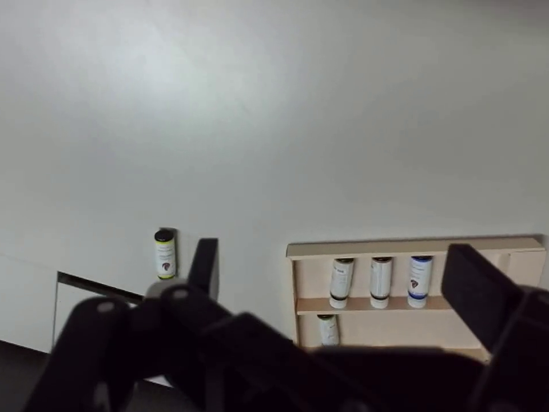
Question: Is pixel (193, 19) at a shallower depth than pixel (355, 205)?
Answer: yes

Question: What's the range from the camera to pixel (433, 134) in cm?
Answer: 44.2

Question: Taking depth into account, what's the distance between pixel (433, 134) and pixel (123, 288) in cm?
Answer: 43.9

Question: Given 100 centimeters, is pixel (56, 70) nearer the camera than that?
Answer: yes

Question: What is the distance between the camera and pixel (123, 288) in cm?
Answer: 57.3

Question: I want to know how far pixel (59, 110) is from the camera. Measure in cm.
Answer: 45.5

